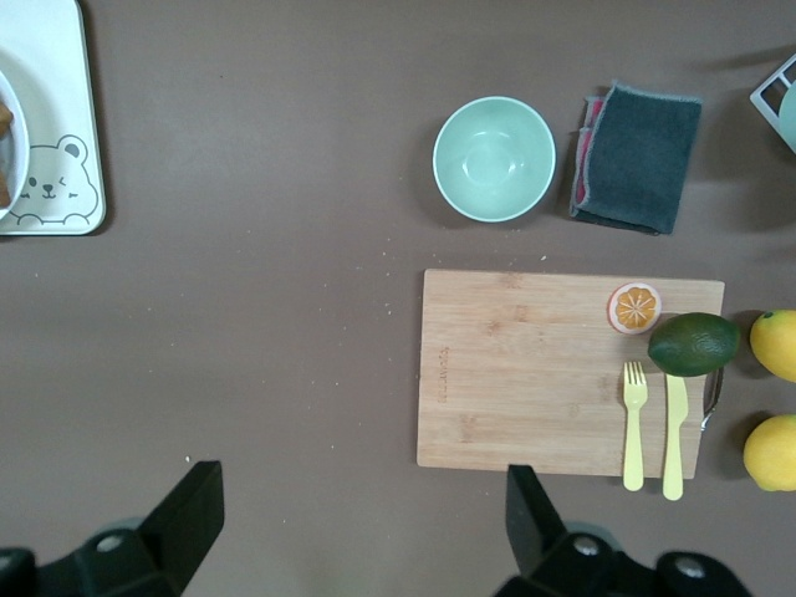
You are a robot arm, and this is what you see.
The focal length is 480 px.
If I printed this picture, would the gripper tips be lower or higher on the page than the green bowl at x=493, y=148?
lower
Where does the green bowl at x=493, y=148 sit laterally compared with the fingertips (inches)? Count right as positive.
4.4
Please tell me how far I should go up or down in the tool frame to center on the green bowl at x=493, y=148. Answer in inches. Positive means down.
-7.0
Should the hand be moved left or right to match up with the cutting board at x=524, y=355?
right
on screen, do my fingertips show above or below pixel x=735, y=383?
below
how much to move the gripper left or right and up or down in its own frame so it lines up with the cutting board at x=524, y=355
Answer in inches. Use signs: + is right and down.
6.1, 1.8
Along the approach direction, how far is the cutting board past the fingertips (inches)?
14.9
